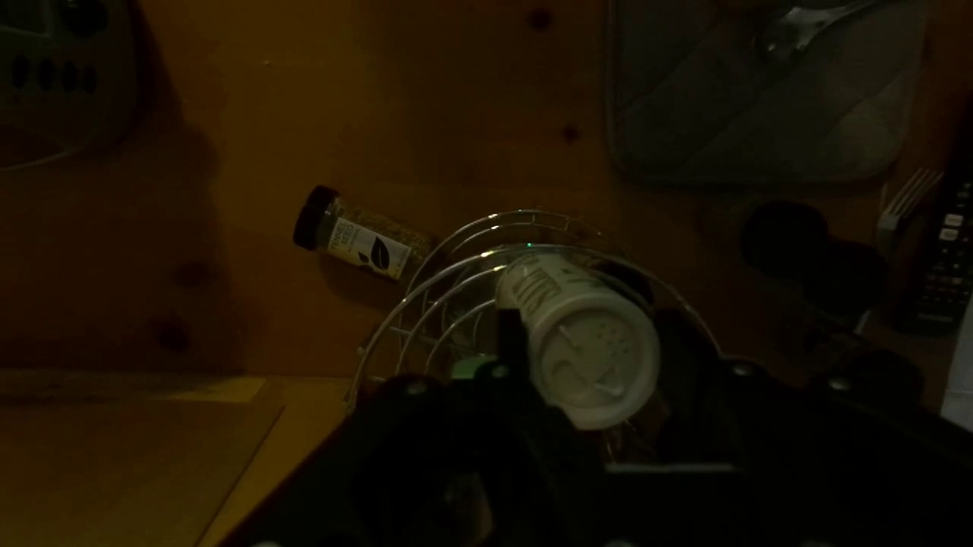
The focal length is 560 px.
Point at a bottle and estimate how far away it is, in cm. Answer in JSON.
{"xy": [586, 357], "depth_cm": 16.1}
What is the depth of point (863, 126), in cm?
38.3
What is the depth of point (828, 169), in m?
0.390
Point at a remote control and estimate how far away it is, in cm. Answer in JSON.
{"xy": [946, 261], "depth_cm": 39.2}
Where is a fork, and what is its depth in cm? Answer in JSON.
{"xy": [901, 213], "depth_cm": 40.4}
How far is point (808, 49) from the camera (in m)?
0.368
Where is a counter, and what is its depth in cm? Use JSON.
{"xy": [456, 113], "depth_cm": 38.8}
